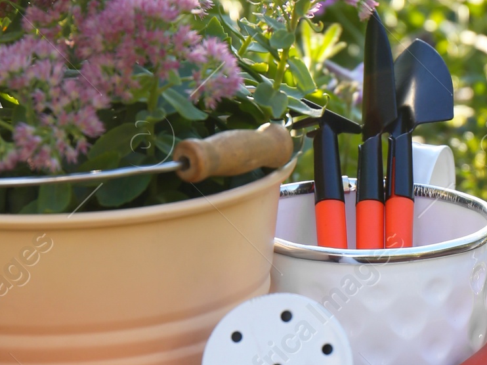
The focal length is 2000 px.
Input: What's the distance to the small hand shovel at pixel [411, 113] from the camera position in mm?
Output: 1083 millimeters
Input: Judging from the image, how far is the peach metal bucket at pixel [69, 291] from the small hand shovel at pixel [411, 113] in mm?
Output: 265 millimeters
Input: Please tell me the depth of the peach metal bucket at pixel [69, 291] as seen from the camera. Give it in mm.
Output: 897 millimeters
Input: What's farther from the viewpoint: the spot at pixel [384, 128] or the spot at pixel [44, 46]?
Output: the spot at pixel [384, 128]
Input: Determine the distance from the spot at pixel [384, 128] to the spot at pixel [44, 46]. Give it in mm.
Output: 244 millimeters
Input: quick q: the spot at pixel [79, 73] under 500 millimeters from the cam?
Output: no
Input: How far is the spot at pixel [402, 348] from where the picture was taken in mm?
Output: 1010 millimeters
